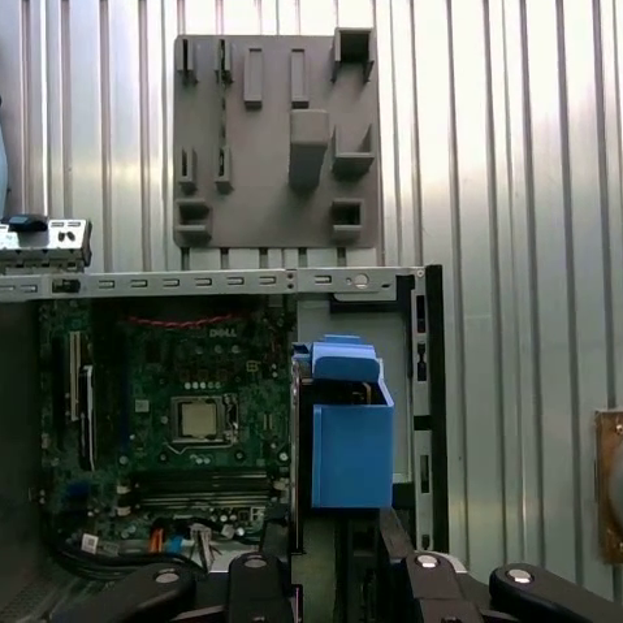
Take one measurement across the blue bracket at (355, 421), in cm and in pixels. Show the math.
Physical size ≈ 2.0 cm
Endpoints: (312, 426), (393, 417)
Apparent size = √((393 − 312)² + (426 − 417)²) = 81 px
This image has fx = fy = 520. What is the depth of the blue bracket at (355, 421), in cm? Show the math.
Depth = focal length × physical size ÷ apparent size = 520 × 2.0 ÷ 81 = 12.8 cm
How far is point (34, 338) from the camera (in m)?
0.493
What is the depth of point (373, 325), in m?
0.370
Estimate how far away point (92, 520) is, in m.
0.492
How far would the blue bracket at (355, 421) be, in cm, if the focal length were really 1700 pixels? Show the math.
Depth = focal length × physical size ÷ apparent size = 1700 × 2.0 ÷ 81 = 42.0 cm
